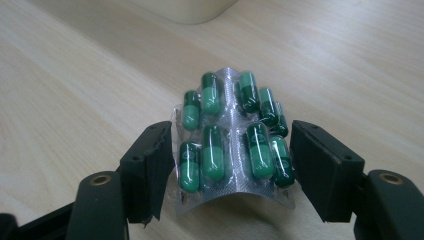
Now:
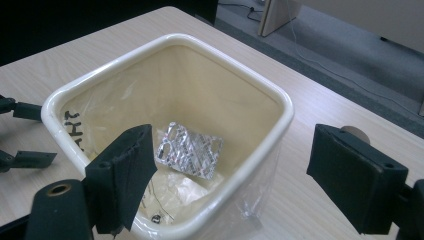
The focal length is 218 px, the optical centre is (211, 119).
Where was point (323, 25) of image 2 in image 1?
out of view
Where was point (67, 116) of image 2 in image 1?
out of view
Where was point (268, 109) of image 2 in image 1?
out of view
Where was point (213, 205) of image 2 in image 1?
out of view
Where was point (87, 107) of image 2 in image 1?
out of view
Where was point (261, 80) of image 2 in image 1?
out of view
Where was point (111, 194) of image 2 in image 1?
on the gripper
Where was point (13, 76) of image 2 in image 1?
out of view
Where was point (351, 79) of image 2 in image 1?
out of view
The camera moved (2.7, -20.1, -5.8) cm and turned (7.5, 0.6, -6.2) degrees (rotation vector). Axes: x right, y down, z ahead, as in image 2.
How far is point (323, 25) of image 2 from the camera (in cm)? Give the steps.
Match in image 1: out of view, so can't triangulate
Depth ≈ 188.9 cm
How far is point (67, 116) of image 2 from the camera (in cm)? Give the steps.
Match in image 1: out of view, so can't triangulate
Depth ≈ 17.7 cm
